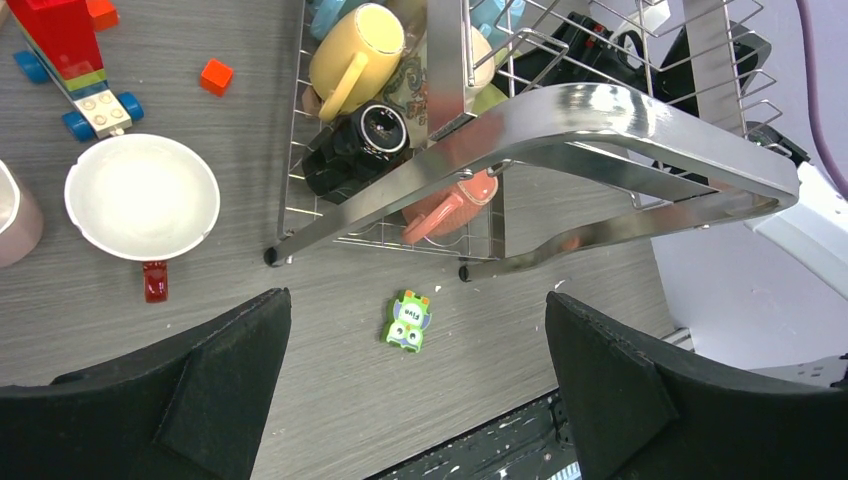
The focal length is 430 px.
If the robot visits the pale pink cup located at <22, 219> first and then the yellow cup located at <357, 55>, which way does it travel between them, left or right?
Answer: right
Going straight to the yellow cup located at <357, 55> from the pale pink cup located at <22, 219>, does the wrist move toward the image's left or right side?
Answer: right
